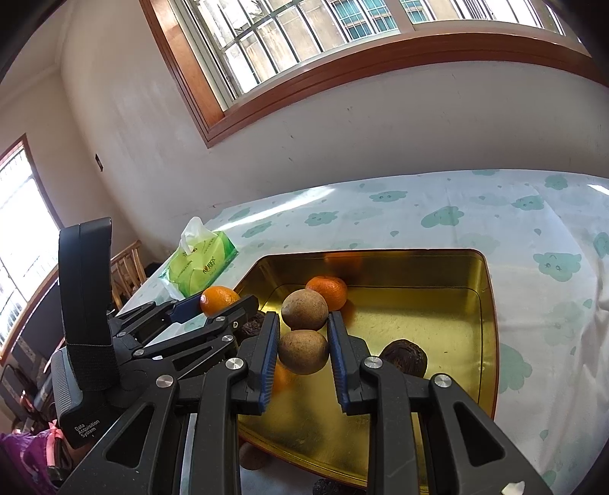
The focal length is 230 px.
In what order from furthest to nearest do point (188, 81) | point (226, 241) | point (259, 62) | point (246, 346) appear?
point (259, 62) > point (188, 81) > point (226, 241) > point (246, 346)

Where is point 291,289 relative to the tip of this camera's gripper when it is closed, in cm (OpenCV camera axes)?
(-1.6, 0.1, 15.4)

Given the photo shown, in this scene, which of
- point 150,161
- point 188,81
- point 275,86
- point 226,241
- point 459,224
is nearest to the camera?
point 459,224

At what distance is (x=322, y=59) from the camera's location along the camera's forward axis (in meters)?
0.45

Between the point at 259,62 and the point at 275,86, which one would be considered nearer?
the point at 275,86

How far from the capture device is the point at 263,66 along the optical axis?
0.67 m

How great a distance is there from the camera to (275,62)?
0.64 metres

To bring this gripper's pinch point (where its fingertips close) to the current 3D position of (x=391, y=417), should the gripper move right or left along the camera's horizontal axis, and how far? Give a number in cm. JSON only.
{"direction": "right", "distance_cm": 2.3}

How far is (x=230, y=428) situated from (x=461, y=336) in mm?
180

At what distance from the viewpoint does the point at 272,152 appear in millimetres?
672

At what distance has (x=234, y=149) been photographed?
73.0cm

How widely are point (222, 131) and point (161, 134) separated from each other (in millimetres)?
456

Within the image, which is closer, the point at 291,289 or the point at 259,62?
the point at 291,289

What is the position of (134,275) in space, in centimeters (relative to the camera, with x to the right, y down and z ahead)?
(-94.0, 9.1, 105.3)

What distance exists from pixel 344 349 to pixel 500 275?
200mm

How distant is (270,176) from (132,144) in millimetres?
1073

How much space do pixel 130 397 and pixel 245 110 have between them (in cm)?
74.1

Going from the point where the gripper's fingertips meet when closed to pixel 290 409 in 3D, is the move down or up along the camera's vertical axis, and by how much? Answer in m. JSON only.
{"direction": "down", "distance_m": 0.086}

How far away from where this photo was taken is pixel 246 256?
407mm

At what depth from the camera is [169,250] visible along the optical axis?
1.80m

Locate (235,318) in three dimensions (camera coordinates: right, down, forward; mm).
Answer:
(-49, 43, 162)

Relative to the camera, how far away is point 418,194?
34.5 centimetres

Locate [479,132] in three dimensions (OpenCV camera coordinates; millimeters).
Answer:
(382, -276, 346)

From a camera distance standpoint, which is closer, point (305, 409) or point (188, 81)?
point (305, 409)

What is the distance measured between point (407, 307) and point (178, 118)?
3.387ft

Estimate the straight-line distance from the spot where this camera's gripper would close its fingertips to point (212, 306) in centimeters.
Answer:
9.3

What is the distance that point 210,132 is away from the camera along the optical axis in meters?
0.71
